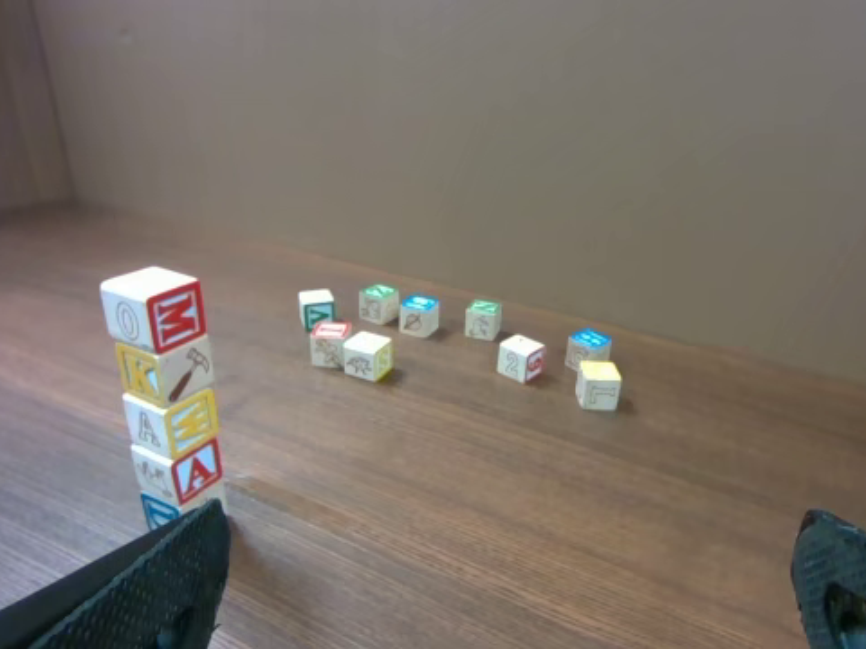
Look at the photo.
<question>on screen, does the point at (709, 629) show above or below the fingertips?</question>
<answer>Below.</answer>
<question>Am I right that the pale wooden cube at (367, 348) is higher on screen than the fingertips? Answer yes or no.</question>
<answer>Yes.</answer>
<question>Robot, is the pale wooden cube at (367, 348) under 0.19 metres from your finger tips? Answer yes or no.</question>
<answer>No.</answer>
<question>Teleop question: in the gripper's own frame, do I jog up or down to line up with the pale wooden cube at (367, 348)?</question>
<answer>Down.</answer>
